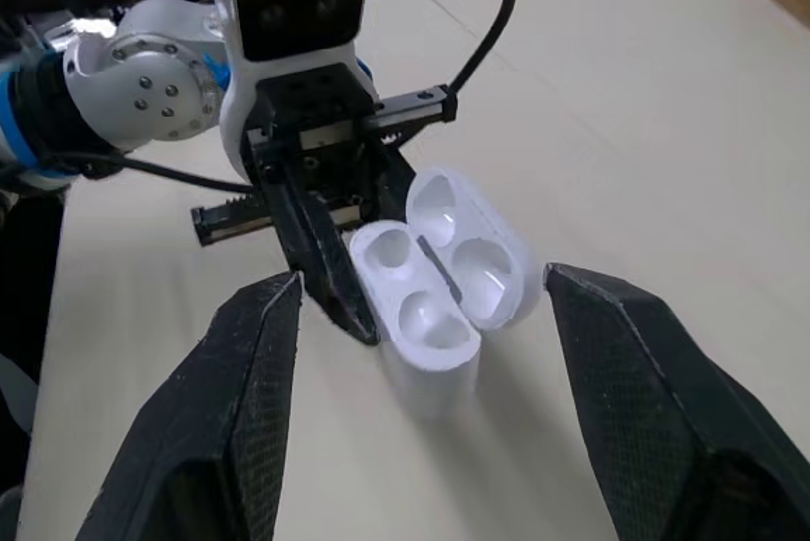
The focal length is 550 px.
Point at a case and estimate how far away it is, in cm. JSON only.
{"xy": [442, 280], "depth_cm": 13.2}
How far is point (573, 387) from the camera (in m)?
0.092
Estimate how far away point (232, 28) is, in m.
0.175
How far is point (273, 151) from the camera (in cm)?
18.6
